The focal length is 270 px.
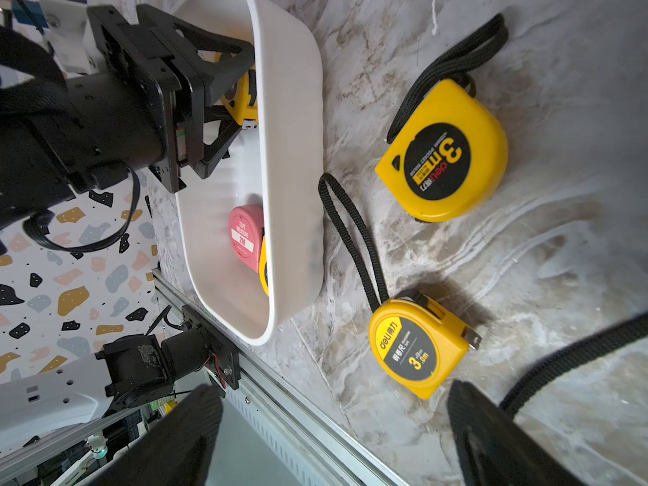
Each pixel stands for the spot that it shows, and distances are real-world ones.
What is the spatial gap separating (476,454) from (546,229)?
0.334ft

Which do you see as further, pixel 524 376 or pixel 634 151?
pixel 524 376

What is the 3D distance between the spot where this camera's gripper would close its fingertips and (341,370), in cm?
17.0

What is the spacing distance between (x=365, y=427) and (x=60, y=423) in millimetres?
359

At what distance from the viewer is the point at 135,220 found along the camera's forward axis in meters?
0.65

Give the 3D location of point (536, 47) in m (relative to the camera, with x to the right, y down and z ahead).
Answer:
(0.096, -0.082, 0.118)

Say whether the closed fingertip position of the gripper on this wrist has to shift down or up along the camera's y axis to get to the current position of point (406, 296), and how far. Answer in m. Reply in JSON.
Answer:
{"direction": "up", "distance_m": 0.019}

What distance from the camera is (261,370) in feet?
1.22

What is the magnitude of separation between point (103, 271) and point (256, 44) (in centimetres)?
67.9

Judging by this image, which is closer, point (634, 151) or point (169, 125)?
point (634, 151)

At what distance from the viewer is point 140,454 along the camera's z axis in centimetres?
6.4

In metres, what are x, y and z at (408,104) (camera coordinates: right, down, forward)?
(0.050, -0.076, 0.158)

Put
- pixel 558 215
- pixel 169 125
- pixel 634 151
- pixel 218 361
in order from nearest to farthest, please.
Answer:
1. pixel 634 151
2. pixel 558 215
3. pixel 169 125
4. pixel 218 361

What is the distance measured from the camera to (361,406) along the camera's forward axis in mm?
244

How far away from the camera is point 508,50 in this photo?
125mm

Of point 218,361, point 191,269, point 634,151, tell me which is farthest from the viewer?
point 218,361

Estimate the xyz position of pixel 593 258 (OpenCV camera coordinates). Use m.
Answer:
(0.121, 0.007, 0.117)

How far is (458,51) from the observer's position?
134 millimetres

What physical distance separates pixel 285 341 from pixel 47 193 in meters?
0.23

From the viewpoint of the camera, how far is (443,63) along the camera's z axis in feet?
0.44

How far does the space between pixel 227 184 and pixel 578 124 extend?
29.2cm

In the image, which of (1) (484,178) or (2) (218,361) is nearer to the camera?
(1) (484,178)

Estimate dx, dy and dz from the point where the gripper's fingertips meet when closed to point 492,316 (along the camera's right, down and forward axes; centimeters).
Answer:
(9.2, -1.1, 5.7)

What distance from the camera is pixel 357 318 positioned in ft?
0.75

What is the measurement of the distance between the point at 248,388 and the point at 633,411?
1.309 ft

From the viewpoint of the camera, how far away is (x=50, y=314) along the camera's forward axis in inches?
22.92

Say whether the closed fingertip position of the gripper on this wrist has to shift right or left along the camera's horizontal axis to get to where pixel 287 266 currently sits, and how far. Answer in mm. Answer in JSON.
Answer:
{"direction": "left", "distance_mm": 30}
